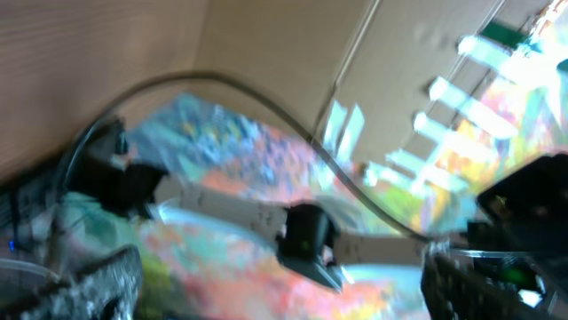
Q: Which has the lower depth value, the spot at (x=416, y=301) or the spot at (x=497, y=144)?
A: The closer one is the spot at (x=497, y=144).
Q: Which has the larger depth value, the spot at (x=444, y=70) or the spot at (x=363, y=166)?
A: The spot at (x=363, y=166) is further.
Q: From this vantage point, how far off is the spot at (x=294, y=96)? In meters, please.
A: About 0.926 m.
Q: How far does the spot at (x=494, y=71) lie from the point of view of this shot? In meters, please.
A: It's about 0.839 m away.
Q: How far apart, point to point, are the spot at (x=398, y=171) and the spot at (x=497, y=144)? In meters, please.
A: Approximately 0.326 m.
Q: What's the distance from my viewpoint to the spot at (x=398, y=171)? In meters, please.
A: Roughly 1.027 m.
